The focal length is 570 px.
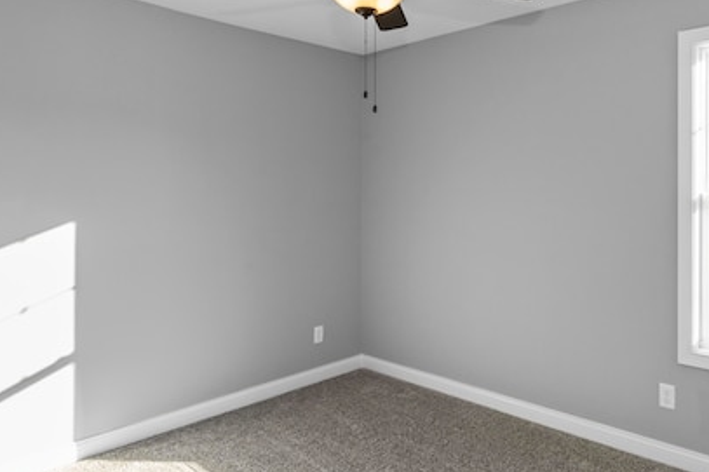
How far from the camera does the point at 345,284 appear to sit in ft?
14.9

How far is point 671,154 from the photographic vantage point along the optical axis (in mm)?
2762

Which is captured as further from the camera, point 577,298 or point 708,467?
point 577,298

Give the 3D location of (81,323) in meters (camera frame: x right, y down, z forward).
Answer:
(-1.43, 0.45, 3.33)

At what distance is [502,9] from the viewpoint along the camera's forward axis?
3.26 meters

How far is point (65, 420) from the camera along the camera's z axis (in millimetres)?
3322

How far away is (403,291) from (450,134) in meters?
1.23

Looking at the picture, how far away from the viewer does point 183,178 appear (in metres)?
3.64

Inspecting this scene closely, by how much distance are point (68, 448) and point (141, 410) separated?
15.4 inches

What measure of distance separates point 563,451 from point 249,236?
234cm

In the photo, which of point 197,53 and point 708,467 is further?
point 197,53

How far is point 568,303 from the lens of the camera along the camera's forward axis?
328 cm

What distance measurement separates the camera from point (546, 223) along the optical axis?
3363 mm

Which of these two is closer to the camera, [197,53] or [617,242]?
[617,242]

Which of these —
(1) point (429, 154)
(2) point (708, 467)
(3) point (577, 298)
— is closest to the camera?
(2) point (708, 467)

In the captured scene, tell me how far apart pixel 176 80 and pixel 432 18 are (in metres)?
1.60

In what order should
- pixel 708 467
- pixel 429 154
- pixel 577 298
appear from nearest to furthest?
pixel 708 467, pixel 577 298, pixel 429 154

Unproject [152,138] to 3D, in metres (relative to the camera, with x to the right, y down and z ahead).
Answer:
(-1.16, -0.58, 3.51)

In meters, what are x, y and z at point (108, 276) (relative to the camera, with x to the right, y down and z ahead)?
(-1.33, 0.21, 3.41)

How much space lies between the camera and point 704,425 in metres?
2.73

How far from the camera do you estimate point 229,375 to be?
3938 mm

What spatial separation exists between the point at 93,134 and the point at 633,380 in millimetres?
3220

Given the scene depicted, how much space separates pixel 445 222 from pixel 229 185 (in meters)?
1.46
